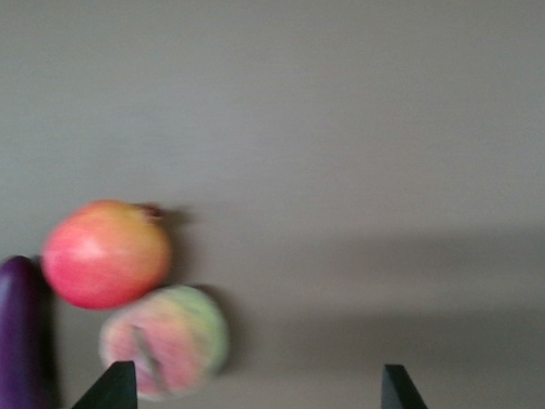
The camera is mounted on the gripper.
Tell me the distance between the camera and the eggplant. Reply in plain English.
About 31.3cm.
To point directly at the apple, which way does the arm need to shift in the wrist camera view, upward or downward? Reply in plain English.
Camera frame says up.
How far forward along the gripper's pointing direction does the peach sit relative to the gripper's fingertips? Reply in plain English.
Approx. 11.1cm.
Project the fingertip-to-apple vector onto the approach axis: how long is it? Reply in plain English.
10.4cm more.
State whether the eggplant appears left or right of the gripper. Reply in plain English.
From what I can see, left.
